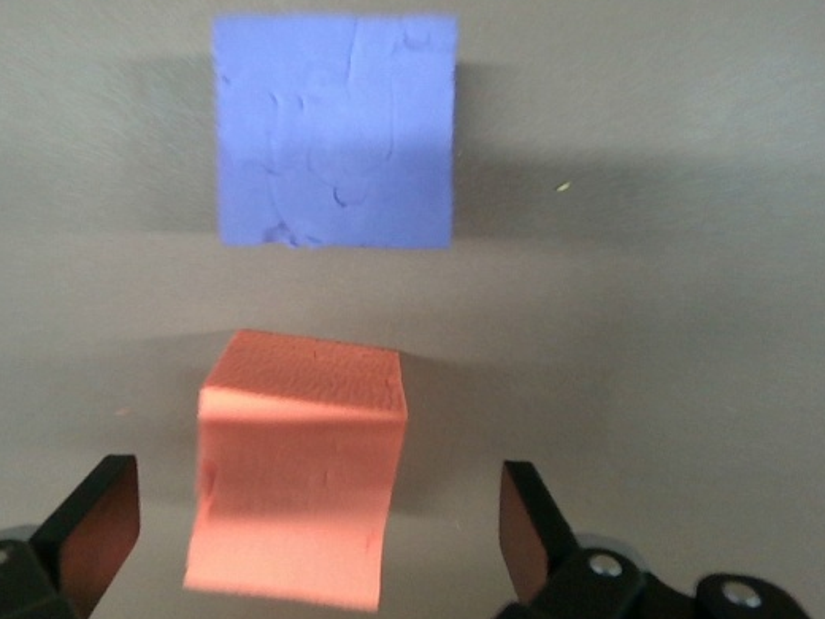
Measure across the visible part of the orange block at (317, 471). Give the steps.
Actual span ≈ 5.6 cm
Endpoints: (197, 457), (394, 481)
Apparent span = sqrt((394 - 197)^2 + (481 - 457)^2) = 198 px
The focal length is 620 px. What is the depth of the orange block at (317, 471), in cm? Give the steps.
Depth = focal length * actual span / apparent span = 620 * 5.6 / 198 = 17.5 cm
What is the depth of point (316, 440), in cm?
17.2
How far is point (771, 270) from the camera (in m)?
0.224
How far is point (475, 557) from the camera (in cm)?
24.5
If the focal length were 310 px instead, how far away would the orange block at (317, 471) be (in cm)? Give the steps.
Depth = focal length * actual span / apparent span = 310 * 5.6 / 198 = 8.8 cm
